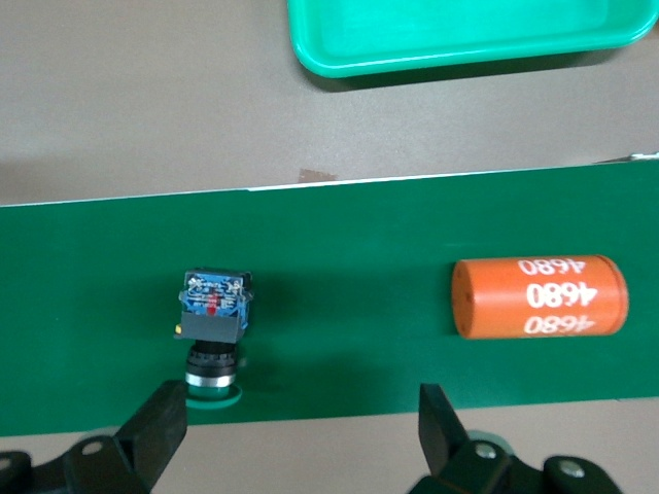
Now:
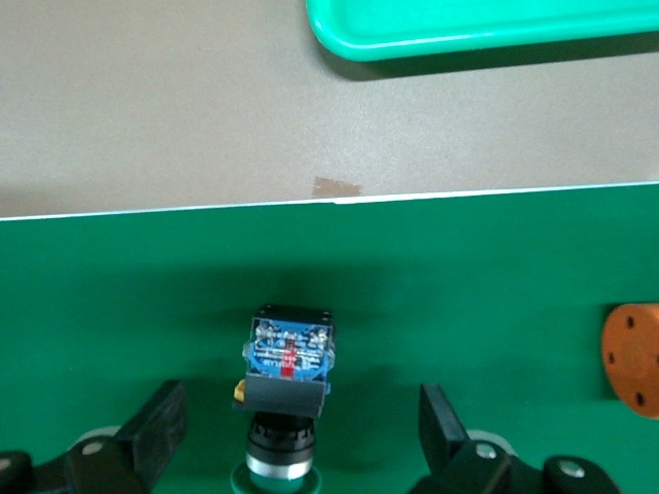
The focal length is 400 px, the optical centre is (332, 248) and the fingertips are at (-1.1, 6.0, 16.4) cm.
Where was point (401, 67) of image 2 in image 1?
[366, 81]
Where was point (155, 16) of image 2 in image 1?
[171, 43]
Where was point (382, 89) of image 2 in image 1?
[352, 98]
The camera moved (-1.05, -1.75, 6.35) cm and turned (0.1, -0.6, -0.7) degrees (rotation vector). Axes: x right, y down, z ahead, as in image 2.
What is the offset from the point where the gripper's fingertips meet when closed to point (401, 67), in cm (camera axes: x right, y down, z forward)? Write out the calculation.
Match in image 1: (366, 81)
Lens distortion: small
Corrected for the turn = (366, 81) rotated by (-0.1, 0.6, 0.7) degrees = (372, 82)
Shift in x = 372 - 401 = -29 px
Pixels from centre = 372 - 332 = 40 px
Depth = (focal length × move right - pixels from centre × move ahead) / shift = (400 × (-1.05) - 40 × 6.35) / (-29) = (-420 - 254) / (-29) = -674 / (-29) = 23.2 cm
Right of the camera = (x - centre x) × depth / focal length = (401 - 332) × 23.2 / 400 = 4.0 cm
Down from the camera = (y - centre y) × depth / focal length = (67 - 248) × 23.2 / 400 = -10.5 cm
From the fingertips = (right, down, depth) - fingertips = (4.0, -10.5, 23.2) - (-1.1, 6.0, 16.4) = (5.1, -16.5, 6.8) cm
Between the fingers? no
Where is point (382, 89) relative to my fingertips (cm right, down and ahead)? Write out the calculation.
Match in image 1: (352, 98)
Lens distortion: small
Corrected for the turn = (352, 98) rotated by (-0.1, 0.6, 0.7) degrees = (358, 99)
Shift in x = 358 - 382 = -24 px
Pixels from centre = 358 - 332 = 26 px
Depth = (focal length × move right - pixels from centre × move ahead) / shift = (400 × (-1.05) - 26 × 6.35) / (-24) = (-420 - 165.1) / (-24) = -585.1 / (-24) = 24.4 cm
Right of the camera = (x - centre x) × depth / focal length = (382 - 332) × 24.4 / 400 = 3.0 cm
Down from the camera = (y - centre y) × depth / focal length = (89 - 248) × 24.4 / 400 = -9.7 cm
From the fingertips = (right, down, depth) - fingertips = (3.0, -9.7, 24.4) - (-1.1, 6.0, 16.4) = (4.1, -15.7, 8.0) cm
Between the fingers? no
